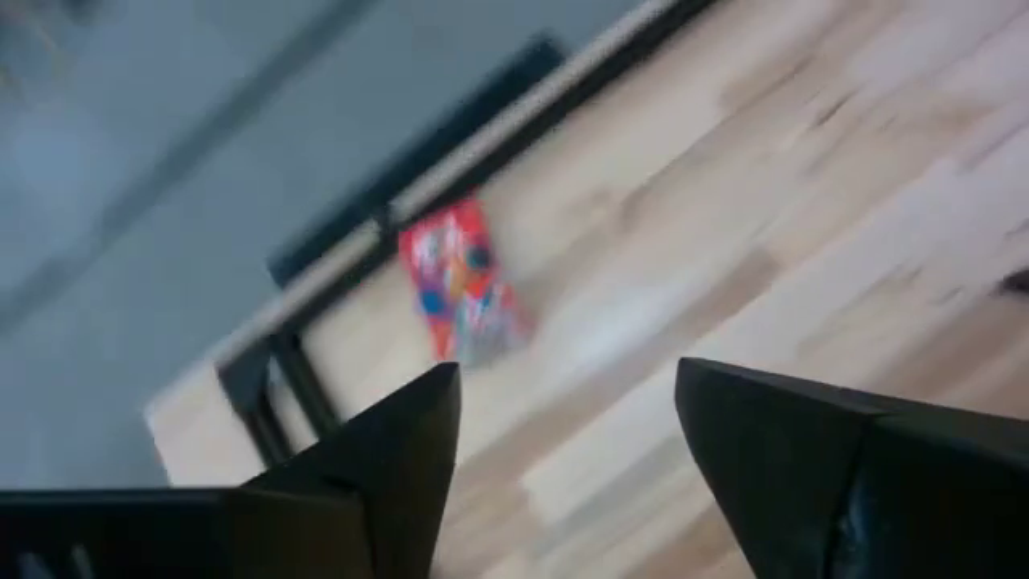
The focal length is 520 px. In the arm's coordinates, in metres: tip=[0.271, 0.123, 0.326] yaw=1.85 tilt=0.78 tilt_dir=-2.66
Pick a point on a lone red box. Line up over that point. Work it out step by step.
Lone red box: pixel (459, 290)
Going straight down, the gripper lands at: (615, 484)
Error right in the picture ≈ -0.114 m
Error up in the picture ≈ 0.148 m
Picture right, in the arm's axes = (cos(yaw), sin(yaw)) = (cos(1.85), sin(1.85)) = (-0.276, 0.961)
Picture up, in the arm's axes = (-sin(yaw), cos(yaw)) = (-0.961, -0.276)
Move = error right × picture right + error up × picture up = -0.114 × (-0.276, 0.961) + 0.148 × (-0.961, -0.276) = (-0.111, -0.150) m
New position = tip + move = (0.271, 0.123) + (-0.111, -0.150) = (0.160, -0.027) m
Length of the move = √((-0.111)² + (-0.150)²) = 0.187 m
Lined up before the move (within 0.02 m)? 0.187 ≥ 0.02, so no
